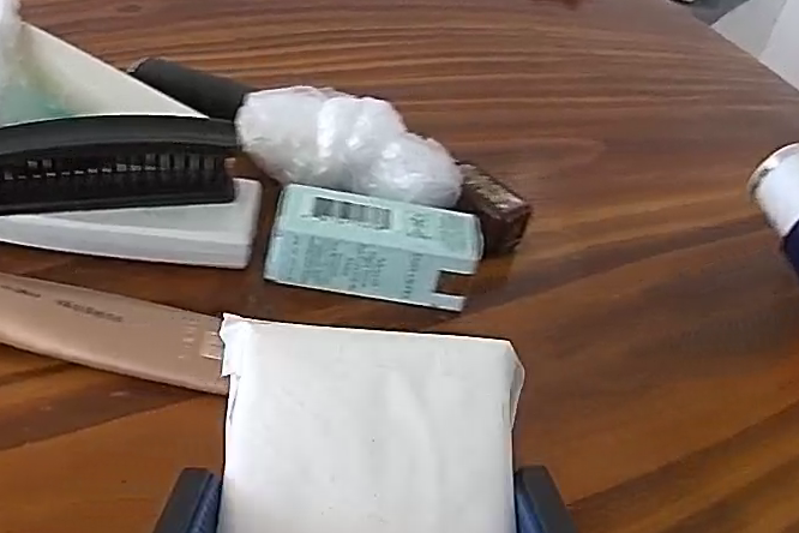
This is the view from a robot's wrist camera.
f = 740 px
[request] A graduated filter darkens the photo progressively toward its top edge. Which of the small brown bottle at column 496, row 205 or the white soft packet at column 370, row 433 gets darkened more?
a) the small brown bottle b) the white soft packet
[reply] a) the small brown bottle
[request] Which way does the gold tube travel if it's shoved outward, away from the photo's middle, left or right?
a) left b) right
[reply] a) left
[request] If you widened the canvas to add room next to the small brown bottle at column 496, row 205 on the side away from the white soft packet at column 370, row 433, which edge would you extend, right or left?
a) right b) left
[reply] a) right
